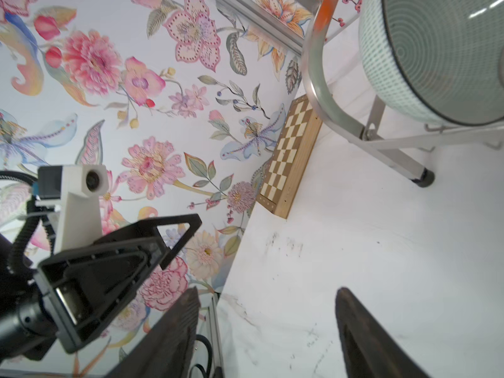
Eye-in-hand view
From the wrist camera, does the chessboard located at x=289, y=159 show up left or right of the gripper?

right

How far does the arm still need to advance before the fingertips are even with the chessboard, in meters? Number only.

0.317

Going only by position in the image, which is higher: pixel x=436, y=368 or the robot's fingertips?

the robot's fingertips

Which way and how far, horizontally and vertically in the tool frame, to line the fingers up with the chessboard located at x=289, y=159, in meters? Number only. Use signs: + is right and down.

(0.044, 0.057)

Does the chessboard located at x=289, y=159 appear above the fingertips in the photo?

yes

